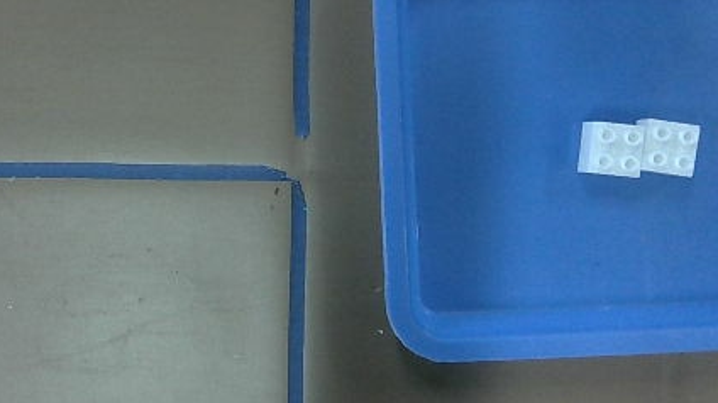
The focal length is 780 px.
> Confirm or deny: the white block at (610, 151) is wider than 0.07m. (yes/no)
No
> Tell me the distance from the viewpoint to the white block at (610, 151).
0.481m
